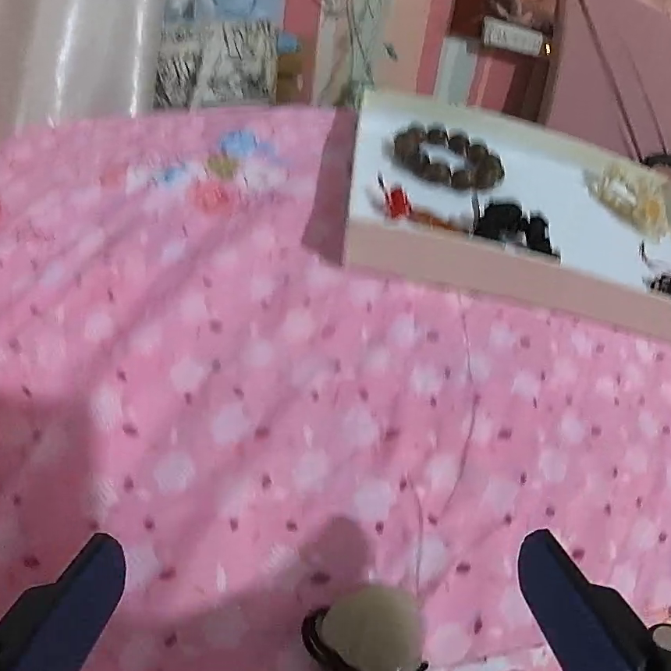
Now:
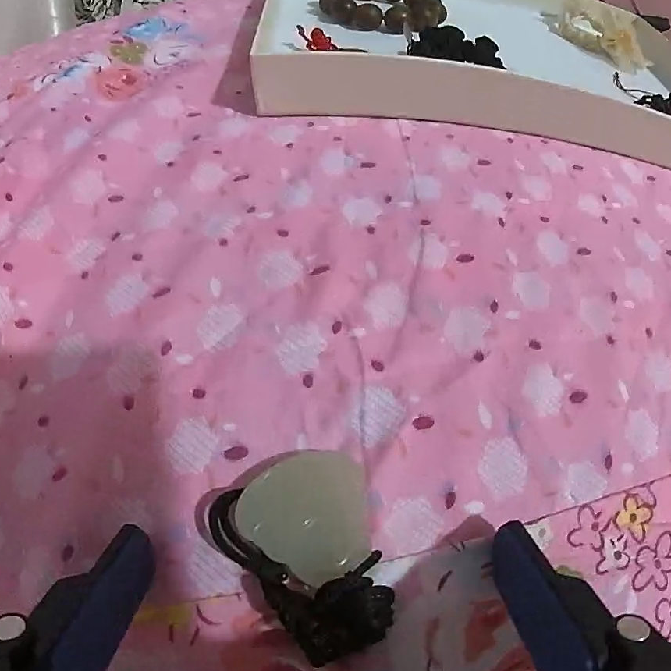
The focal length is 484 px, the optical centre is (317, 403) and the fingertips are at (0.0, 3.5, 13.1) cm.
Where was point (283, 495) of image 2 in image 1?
[359, 617]
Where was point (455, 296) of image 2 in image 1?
[494, 467]
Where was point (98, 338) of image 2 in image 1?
[203, 460]
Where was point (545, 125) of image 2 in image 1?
[577, 306]
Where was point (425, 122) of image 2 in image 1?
[480, 295]
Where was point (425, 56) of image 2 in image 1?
[489, 239]
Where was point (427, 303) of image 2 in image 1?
[473, 473]
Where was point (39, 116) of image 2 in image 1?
[142, 219]
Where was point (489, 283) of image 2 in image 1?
[521, 458]
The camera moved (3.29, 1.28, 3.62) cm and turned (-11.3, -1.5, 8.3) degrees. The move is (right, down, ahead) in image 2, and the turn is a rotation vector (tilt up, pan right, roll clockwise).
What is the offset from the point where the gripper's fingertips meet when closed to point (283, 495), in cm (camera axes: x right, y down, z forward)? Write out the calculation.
Same point in image 1: (359, 617)
Lens distortion: large, but it has little effect on this depth
Corrected for the turn = (359, 617) rotated by (11.3, 1.5, -8.3) degrees = (391, 503)
Shift in x = 391 − 283 = 108 px
Pixels from centre = 391 − 317 = 74 px
Depth = (focal length × move right − pixels from centre × move ahead) / shift = (484 × 3.29 − 74 × 3.62) / 108 = (1592.36 − 267.88) / 108 = 1324.48 / 108 = 12.3 cm
Right of the camera = (x − centre x) × depth / focal length = (283 − 317) × 12.3 / 484 = -0.9 cm
Down from the camera = (y − centre y) × depth / focal length = (495 − 403) × 12.3 / 484 = 2.3 cm
From the fingertips = (right, down, depth) − fingertips = (-0.9, 2.3, 12.3) − (0.0, 3.5, 13.1) = (-0.9, -1.2, -0.8) cm
If I closed now, would that point be between the fingertips? maybe
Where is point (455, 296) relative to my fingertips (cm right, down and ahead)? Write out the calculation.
Same point in image 1: (494, 467)
Lens distortion: too large to triangulate
Depth ≈ 14.9 cm
Right of the camera ≈ 4.4 cm
Down from the camera ≈ -3.4 cm
From the fingertips = (right, down, depth) − fingertips = (4.4, -3.4, 14.9) − (0.0, 3.5, 13.1) = (4.4, -6.9, 1.8) cm
If I closed now, would that point be between the fingertips? no
